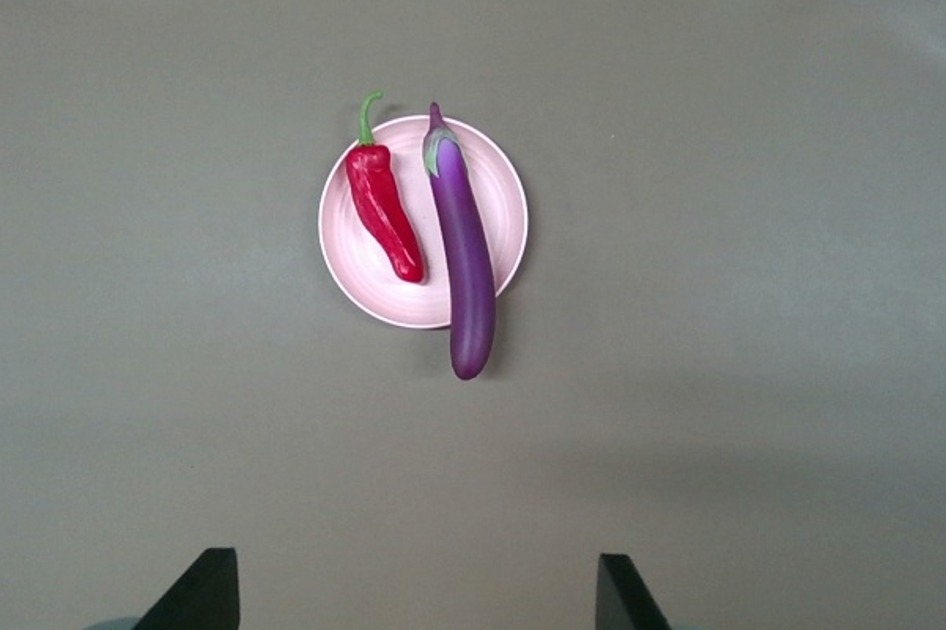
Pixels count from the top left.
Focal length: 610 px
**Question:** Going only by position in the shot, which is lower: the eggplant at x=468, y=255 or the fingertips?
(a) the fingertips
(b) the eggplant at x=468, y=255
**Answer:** (a)

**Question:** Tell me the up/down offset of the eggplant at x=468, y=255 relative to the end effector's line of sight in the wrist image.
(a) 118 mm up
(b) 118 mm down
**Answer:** (a)

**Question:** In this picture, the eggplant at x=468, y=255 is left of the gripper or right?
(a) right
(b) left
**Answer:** (a)

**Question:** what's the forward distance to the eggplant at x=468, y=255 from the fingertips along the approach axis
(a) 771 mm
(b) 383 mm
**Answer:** (b)

